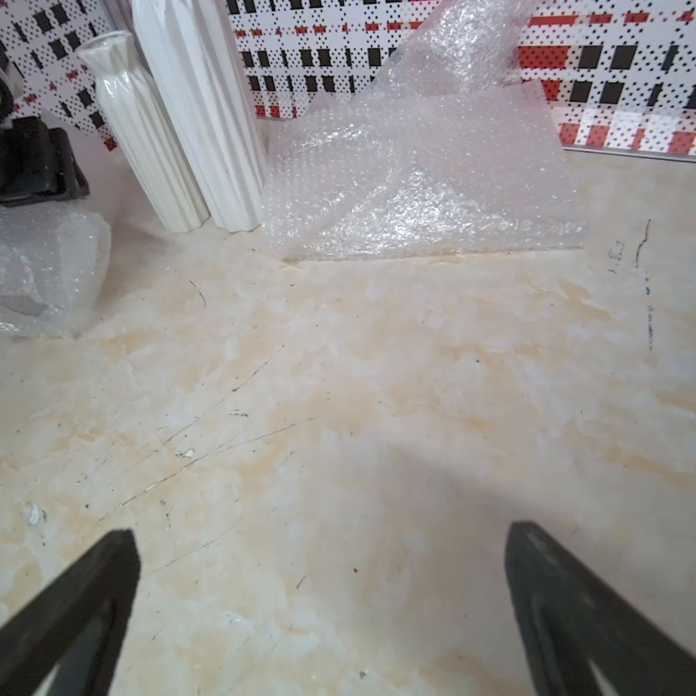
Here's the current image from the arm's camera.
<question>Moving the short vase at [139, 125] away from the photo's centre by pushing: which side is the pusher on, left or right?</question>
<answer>right</answer>
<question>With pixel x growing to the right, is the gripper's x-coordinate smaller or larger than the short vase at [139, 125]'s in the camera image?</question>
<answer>larger</answer>
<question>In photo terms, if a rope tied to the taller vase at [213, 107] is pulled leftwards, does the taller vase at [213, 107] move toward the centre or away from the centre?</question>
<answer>away from the centre</answer>
